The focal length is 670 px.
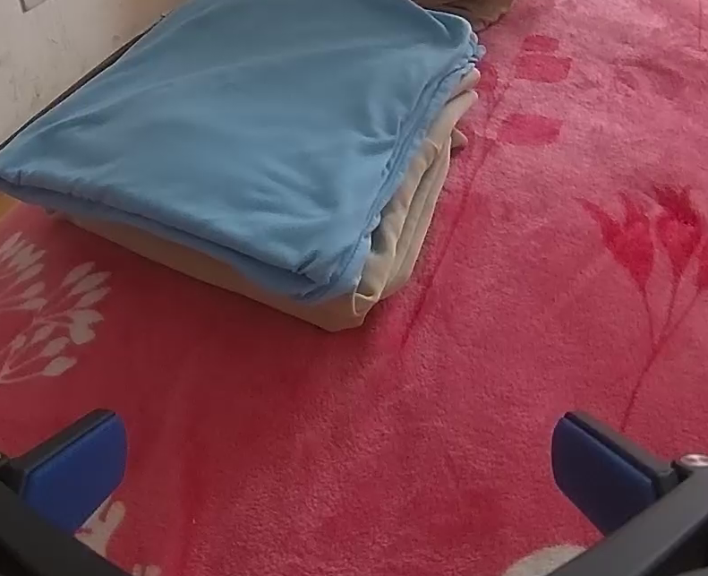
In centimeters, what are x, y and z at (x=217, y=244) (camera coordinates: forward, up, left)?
(32.3, 2.2, 6.7)

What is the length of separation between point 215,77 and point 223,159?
0.09m

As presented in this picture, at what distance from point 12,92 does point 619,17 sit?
1110 mm

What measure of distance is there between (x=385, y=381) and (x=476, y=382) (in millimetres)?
45

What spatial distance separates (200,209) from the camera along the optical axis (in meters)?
0.33

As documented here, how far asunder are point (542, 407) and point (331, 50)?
259 mm

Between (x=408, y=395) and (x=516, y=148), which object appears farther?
(x=516, y=148)

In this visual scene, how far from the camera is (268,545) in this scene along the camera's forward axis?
0.901 feet

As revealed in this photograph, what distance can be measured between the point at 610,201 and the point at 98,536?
1.157 feet

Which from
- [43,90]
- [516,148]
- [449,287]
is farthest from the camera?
[43,90]

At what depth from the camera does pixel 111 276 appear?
0.39 meters

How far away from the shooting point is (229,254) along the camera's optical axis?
324 mm

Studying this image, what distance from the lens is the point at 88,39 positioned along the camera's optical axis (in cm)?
128.6

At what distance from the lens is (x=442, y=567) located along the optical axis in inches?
10.40

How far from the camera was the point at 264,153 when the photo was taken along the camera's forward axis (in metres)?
0.35

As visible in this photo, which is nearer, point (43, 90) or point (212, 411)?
point (212, 411)

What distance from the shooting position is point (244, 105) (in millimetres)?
379

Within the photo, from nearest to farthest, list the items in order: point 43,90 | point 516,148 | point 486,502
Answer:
point 486,502 < point 516,148 < point 43,90

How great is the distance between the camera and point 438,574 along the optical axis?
0.26 m

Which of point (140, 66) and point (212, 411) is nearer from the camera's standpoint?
point (212, 411)

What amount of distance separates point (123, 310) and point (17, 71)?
103.3cm

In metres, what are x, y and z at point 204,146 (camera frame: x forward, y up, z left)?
(0.354, 0.077, 0.082)

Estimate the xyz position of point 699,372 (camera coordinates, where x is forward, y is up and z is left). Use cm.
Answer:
(31.9, -4.5, -18.4)
